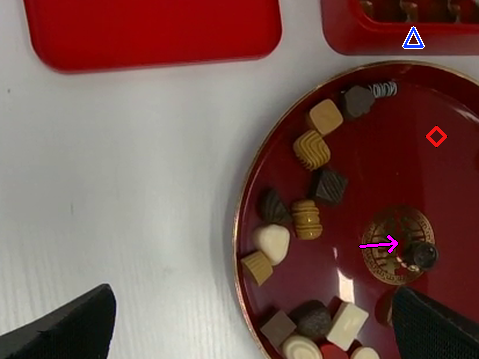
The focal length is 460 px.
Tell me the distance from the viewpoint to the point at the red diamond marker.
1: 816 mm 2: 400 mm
2
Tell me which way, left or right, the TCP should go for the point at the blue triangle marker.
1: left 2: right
2
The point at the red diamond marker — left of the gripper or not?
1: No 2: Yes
1
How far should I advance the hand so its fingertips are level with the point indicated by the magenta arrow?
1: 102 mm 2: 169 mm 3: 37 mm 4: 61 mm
2
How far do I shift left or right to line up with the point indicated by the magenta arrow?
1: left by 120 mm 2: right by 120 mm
2
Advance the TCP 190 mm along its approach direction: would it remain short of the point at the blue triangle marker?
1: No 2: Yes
2
